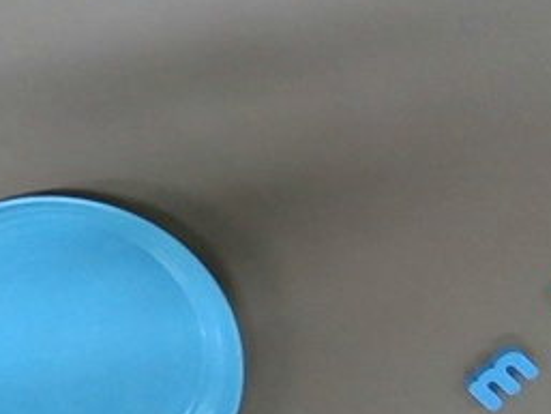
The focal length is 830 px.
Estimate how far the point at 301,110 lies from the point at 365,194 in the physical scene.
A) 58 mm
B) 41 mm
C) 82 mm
A
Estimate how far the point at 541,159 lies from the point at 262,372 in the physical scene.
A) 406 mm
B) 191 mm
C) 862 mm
B
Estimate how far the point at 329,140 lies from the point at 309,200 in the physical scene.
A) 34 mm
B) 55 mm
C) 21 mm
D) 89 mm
A
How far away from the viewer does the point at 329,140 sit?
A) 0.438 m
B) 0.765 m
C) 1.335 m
A
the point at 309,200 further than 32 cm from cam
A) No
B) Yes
B
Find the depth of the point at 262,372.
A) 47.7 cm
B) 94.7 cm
A
